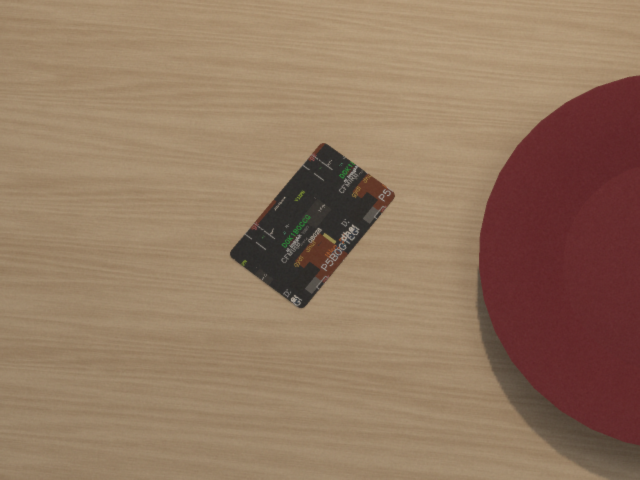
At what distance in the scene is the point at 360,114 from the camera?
1263 mm

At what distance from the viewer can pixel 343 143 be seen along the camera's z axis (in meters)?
1.258

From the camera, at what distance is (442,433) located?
1.199 meters

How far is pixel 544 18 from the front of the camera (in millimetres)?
1274

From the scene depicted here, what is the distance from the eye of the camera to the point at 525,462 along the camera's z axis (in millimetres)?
1190

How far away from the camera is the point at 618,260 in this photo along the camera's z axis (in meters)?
1.219

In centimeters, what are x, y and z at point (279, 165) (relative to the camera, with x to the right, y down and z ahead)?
(-2.3, -4.2, 125.7)

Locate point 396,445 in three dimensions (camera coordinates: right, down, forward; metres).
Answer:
(0.042, 0.112, 1.198)

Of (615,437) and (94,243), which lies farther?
(94,243)

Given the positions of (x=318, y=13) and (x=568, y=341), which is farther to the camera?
(x=318, y=13)

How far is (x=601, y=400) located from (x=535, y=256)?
90 millimetres

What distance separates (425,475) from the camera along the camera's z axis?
1.192 metres

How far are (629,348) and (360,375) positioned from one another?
0.148 meters

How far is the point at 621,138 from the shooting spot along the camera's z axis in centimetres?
123.5

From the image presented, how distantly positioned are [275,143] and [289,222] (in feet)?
0.161

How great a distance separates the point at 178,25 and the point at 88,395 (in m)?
0.227

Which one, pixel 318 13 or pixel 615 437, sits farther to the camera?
pixel 318 13

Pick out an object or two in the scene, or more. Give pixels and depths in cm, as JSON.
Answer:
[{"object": "card", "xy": [312, 225], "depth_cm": 124.2}]
